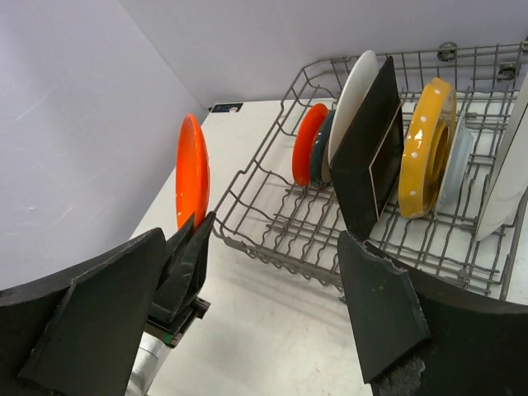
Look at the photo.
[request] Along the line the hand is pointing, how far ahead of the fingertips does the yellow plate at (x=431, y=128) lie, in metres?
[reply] 0.220 m.
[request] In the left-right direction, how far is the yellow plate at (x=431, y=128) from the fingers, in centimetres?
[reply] 19.8 cm right.
